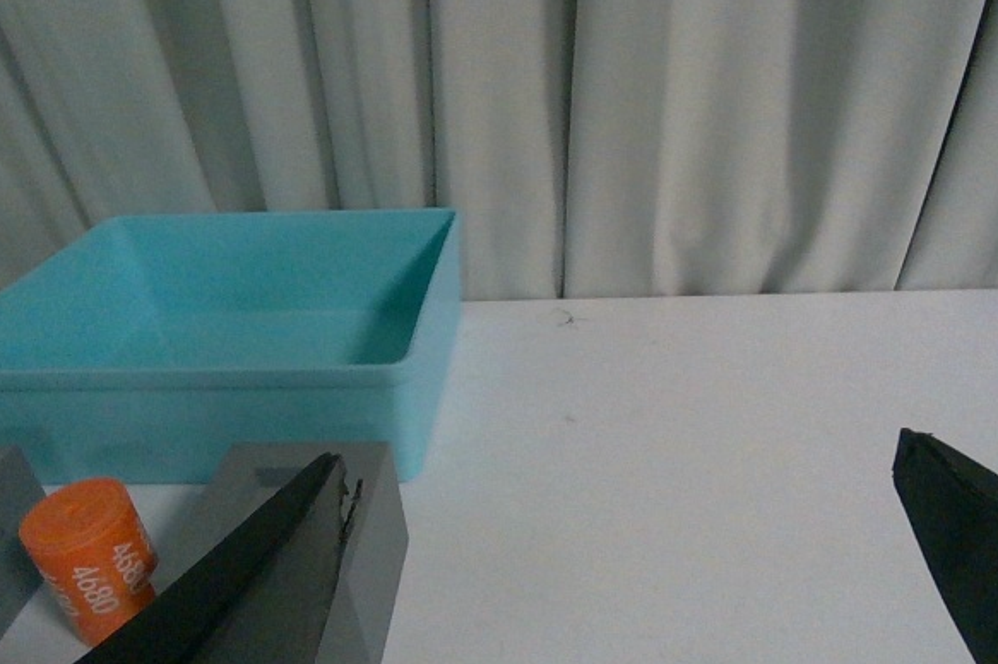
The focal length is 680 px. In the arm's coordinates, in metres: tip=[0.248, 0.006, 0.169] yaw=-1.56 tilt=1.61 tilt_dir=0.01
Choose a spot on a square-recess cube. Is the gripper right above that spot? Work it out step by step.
Square-recess cube: at (358, 572)
Spot straight below the gripper: below the image
Error right in the image ≈ -0.097 m
Error up in the image ≈ 0.142 m
Image right, in the arm's axes = (cos(yaw), sin(yaw)) = (cos(-1.56), sin(-1.56)) = (0.011, -1.000)
Image up, in the arm's axes = (-sin(yaw), cos(yaw)) = (1.000, 0.011)
Move = error right × image right + error up × image up = -0.097 × (0.011, -1.000) + 0.142 × (1.000, 0.011) = (0.141, 0.099) m
Target = tip + move = (0.248, 0.006) + (0.141, 0.099) = (0.389, 0.105) m
Distance to move = √(0.141² + 0.099²) = 0.172 m
Lined up (within 0.02 m)? 0.172 ≥ 0.02, so no
